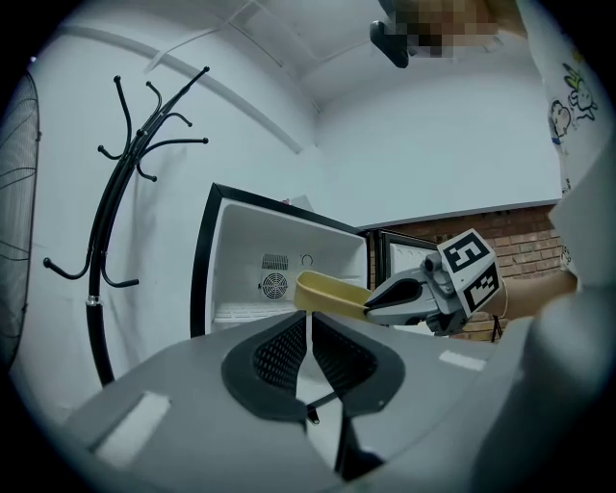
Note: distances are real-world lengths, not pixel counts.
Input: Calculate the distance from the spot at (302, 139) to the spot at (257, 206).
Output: about 1.256 m
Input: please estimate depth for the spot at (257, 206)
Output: about 0.238 m
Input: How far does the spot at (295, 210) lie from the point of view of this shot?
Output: about 0.281 m
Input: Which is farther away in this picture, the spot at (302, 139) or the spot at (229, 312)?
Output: the spot at (302, 139)
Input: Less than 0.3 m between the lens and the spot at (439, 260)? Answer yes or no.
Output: yes
